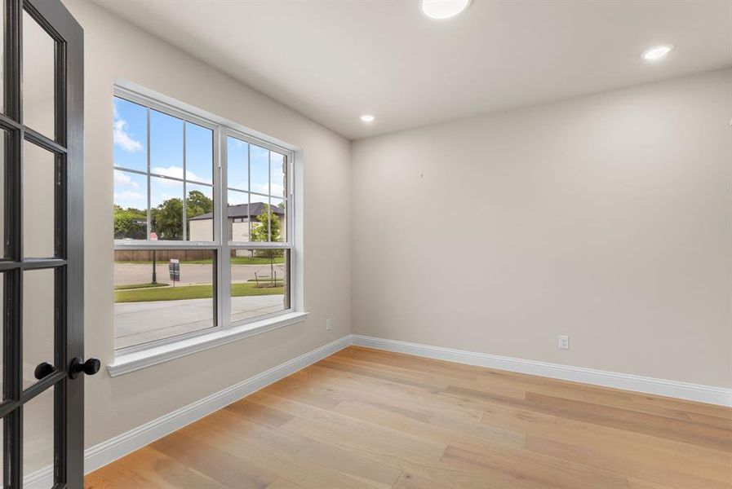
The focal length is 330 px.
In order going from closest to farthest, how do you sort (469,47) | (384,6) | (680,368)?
(384,6)
(469,47)
(680,368)

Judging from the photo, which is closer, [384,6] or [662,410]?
[384,6]

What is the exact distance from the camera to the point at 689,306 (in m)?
2.71

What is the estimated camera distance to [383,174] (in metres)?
4.09

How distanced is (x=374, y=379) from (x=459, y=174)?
2.32 meters

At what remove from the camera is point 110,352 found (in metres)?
1.96

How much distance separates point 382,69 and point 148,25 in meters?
1.59

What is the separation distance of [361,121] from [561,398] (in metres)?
3.24

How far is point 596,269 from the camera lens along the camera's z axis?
3023 millimetres

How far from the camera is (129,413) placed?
2031 mm

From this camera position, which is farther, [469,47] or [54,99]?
[469,47]

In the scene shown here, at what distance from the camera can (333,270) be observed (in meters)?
3.98

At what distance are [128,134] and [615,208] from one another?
3.88m

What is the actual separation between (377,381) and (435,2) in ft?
9.66

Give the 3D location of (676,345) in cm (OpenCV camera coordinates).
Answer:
(257, 84, 276)

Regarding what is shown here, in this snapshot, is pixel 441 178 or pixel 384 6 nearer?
pixel 384 6

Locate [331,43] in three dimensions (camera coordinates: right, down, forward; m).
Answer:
(-0.24, -1.38, 2.29)

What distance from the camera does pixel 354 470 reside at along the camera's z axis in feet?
6.21

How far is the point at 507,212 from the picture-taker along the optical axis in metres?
3.41

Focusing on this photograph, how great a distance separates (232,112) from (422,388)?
2860 millimetres

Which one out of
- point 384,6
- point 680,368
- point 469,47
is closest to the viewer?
point 384,6

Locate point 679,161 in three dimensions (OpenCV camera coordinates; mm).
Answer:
(2574, -680, 2732)

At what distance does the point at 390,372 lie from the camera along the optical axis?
3340 millimetres
